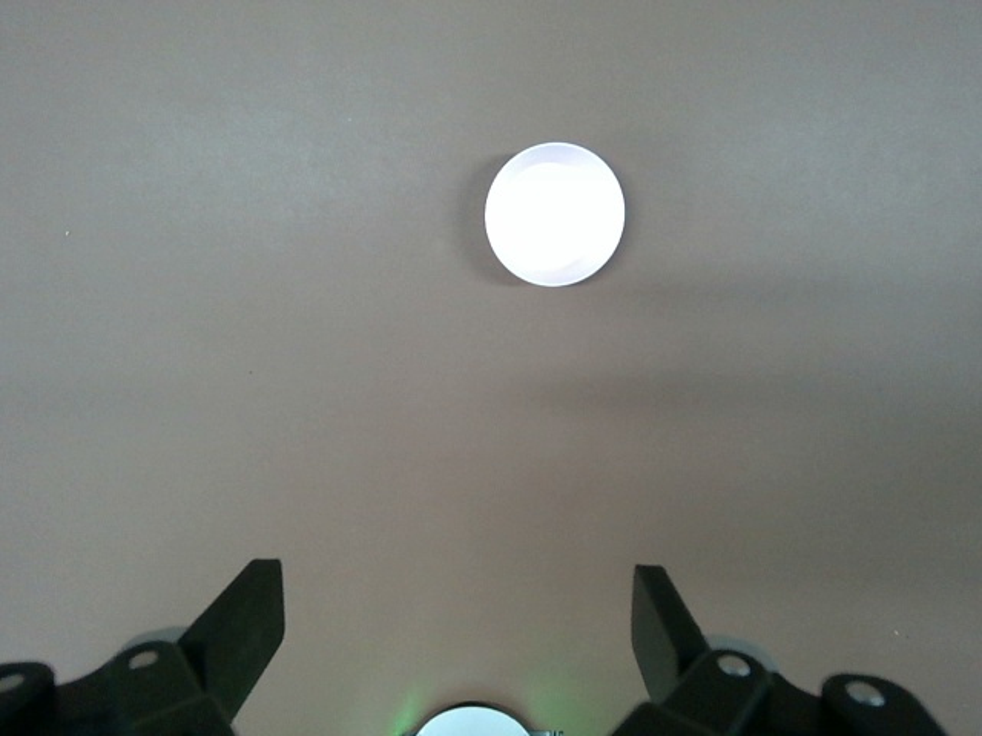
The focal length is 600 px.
A gripper closing on the white bowl at pixel (554, 210) needs an opening of about 12 centimetres.
